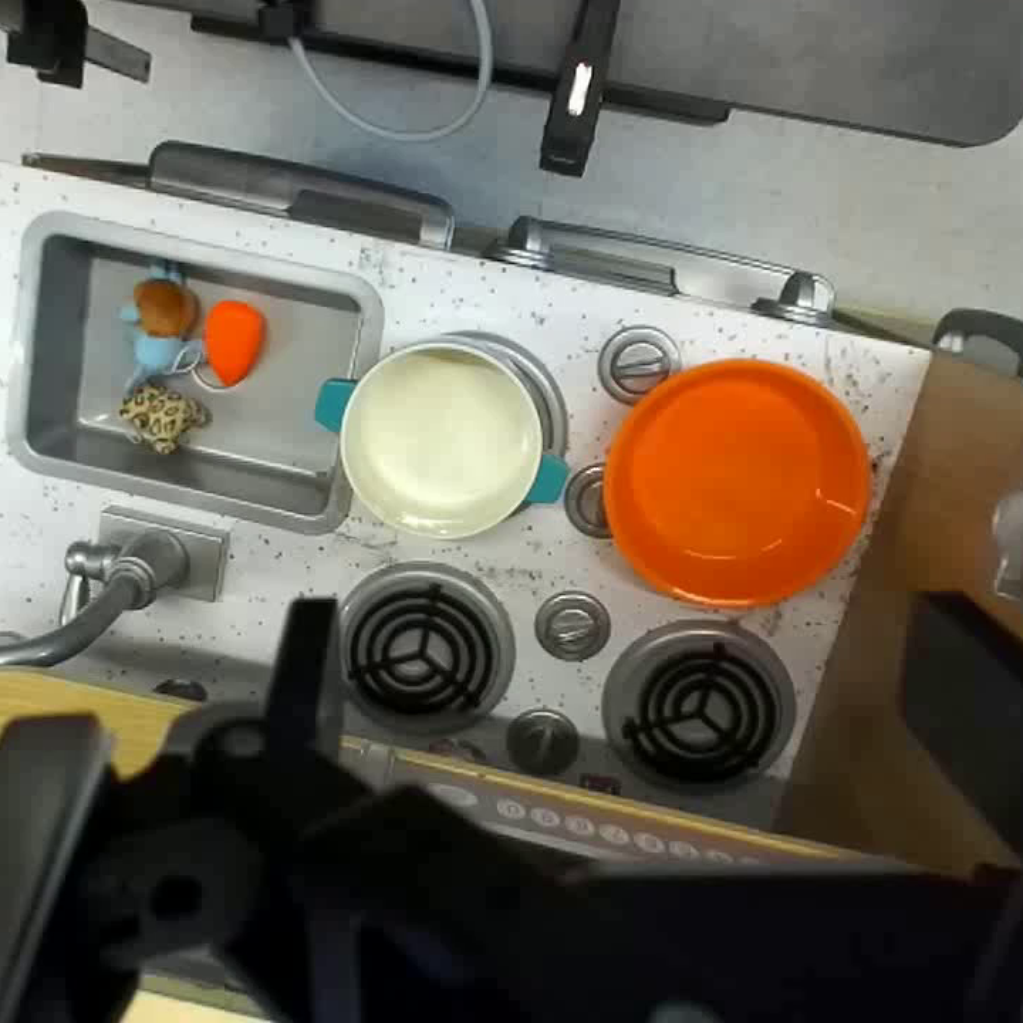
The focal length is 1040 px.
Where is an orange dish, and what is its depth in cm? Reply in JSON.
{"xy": [739, 452], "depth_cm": 66.4}
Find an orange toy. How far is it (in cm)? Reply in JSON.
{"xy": [233, 321], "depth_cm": 74.0}
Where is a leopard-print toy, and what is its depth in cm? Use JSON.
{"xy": [164, 414], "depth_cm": 77.1}
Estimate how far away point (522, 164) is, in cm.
116.6
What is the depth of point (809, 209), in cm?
114.5
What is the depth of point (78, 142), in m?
1.253
